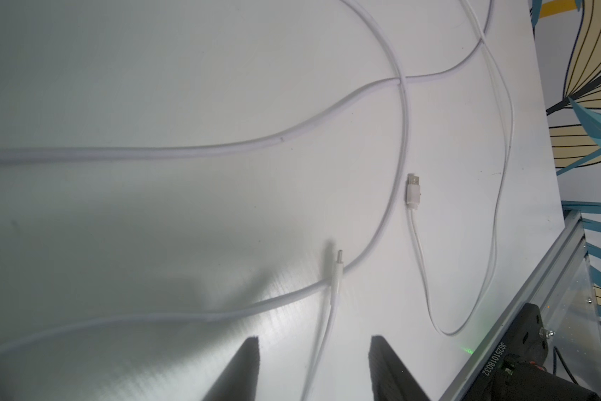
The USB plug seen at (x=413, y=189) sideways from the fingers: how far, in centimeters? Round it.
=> 8cm to the right
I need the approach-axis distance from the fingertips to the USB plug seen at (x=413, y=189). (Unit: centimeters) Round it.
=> 11cm
